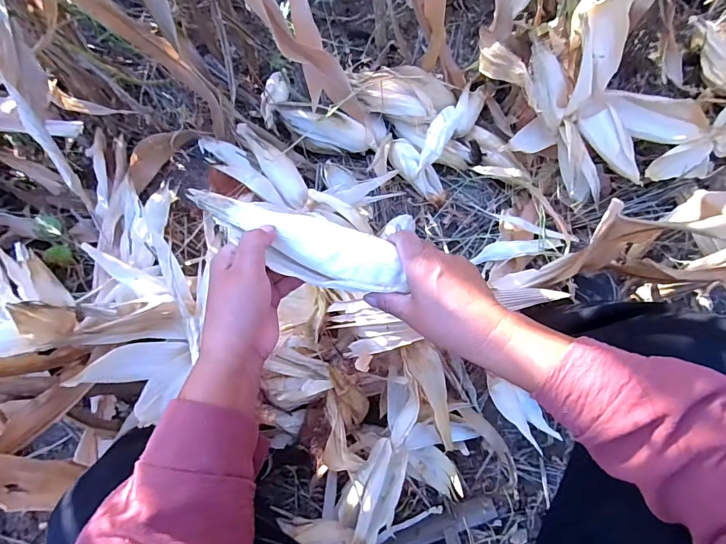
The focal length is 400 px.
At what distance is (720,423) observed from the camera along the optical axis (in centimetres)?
23.9

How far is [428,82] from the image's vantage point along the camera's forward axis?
80.9 cm

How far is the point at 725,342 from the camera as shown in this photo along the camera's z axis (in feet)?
0.971

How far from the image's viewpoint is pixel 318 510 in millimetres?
704

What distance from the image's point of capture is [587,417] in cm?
27.4

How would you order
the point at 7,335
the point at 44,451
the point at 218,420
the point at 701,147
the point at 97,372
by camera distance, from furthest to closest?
the point at 44,451 → the point at 701,147 → the point at 7,335 → the point at 97,372 → the point at 218,420

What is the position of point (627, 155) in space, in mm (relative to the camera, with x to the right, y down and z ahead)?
(486, -214, 695)

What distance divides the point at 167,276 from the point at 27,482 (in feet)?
0.911

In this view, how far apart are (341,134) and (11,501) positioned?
2.254 ft

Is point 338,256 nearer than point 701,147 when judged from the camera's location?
Yes

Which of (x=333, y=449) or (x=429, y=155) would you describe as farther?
(x=429, y=155)

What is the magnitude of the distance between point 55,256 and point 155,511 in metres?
0.696

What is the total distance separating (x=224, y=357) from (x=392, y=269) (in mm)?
155

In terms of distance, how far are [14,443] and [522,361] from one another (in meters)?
0.548

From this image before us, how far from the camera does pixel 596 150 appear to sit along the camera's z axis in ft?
2.358

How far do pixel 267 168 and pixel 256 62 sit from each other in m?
0.309

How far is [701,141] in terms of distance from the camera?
68.5 cm

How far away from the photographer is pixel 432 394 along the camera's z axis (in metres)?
0.639

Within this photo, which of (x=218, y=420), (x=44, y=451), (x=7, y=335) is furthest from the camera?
(x=44, y=451)

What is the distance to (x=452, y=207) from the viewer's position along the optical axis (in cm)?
79.2

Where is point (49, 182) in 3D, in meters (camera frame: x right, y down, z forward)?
(-0.596, -0.173, 0.799)

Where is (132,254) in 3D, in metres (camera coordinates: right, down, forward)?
(-0.422, -0.035, 0.767)
